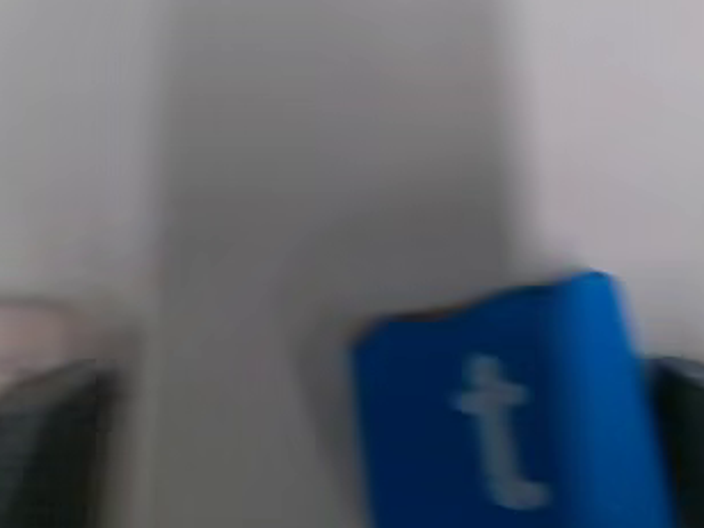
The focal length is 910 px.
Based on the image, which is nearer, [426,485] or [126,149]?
[426,485]

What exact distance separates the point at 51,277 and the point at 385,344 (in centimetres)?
5.2

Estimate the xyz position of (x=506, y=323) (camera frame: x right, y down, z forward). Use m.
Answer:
(0.016, 0.006, 0.097)

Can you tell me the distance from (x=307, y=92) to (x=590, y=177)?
4.0cm

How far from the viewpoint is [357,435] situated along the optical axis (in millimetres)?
109

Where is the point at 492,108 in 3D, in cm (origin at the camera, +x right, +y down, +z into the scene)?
(1.8, -2.0, 11.8)

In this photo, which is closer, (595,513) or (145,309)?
(595,513)

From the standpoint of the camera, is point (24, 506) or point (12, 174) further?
point (12, 174)

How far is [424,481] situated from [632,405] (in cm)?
2.4

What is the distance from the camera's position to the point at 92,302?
0.124 metres

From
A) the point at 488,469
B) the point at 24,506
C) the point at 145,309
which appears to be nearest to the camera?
the point at 24,506

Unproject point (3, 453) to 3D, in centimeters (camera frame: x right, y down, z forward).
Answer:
(-2.9, 1.6, 7.2)

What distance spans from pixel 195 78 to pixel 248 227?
0.085ft

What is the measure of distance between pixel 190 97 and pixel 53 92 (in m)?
0.024

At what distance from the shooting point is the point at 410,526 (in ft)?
0.332

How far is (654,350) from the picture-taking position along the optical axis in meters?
0.105

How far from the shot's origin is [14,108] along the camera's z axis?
14.0cm

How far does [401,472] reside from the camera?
10.3 centimetres

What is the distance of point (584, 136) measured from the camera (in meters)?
0.114

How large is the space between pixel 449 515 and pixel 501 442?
0.011 metres

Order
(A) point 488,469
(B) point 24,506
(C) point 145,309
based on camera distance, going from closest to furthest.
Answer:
(B) point 24,506, (A) point 488,469, (C) point 145,309

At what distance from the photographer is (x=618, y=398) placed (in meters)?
0.094

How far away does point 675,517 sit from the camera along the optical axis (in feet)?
0.305
